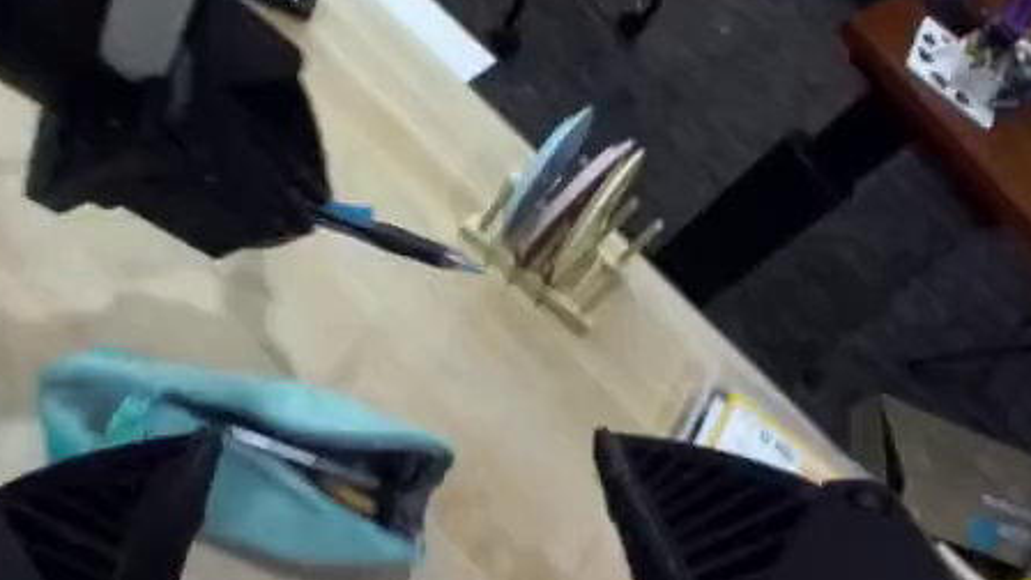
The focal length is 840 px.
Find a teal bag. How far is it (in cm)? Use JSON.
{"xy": [120, 397], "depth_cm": 42.9}
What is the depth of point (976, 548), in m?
1.764
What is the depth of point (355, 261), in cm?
61.2
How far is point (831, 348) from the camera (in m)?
2.104
